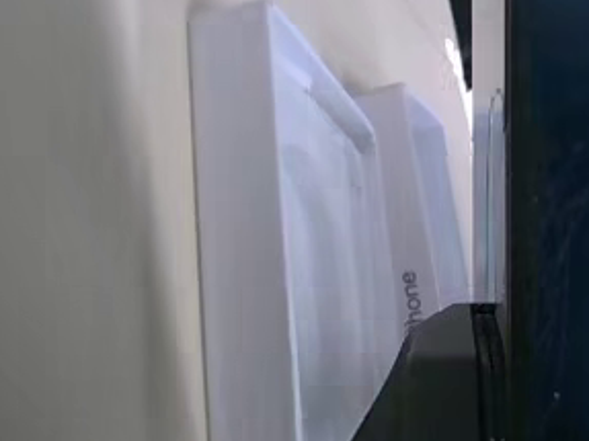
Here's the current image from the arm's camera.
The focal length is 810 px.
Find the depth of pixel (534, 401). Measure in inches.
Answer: 2.3 inches
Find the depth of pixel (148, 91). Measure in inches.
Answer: 7.0 inches
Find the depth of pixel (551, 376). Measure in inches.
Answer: 2.3 inches
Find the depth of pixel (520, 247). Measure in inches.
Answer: 2.3 inches
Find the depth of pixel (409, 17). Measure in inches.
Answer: 20.2 inches
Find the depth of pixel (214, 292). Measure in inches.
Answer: 7.3 inches
